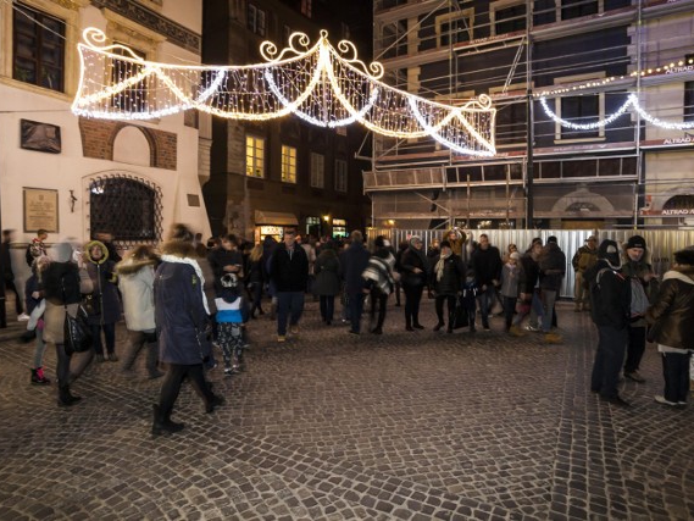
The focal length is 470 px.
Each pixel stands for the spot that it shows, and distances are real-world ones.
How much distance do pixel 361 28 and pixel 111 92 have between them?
26249mm

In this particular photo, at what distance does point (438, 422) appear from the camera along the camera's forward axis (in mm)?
4700

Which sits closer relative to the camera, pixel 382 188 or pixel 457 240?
pixel 457 240

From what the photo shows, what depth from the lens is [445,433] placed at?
14.6 feet

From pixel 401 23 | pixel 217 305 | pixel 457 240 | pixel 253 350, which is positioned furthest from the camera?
pixel 401 23

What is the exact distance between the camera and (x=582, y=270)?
11.8m

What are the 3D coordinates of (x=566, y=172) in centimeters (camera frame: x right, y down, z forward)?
(835, -334, 1807)

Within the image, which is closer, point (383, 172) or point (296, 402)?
point (296, 402)

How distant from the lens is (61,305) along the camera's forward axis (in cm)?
518

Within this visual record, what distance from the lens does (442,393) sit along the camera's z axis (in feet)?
18.3

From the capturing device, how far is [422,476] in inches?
145

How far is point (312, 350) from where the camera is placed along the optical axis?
7.64 meters

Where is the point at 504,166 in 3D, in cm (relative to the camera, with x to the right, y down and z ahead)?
(634, -379, 1911)

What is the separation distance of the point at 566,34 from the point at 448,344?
1568 centimetres

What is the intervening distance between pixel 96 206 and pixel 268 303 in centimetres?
569

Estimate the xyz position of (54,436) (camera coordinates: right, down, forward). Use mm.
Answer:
(-2744, 1645, 4368)

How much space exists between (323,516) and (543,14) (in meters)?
20.9

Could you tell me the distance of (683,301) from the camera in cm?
515

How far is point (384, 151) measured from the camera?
21360mm

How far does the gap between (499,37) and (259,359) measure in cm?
1725

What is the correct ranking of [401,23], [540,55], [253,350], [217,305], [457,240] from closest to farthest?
[217,305], [253,350], [457,240], [540,55], [401,23]

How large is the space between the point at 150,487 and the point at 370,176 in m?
19.4

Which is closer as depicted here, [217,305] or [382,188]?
[217,305]
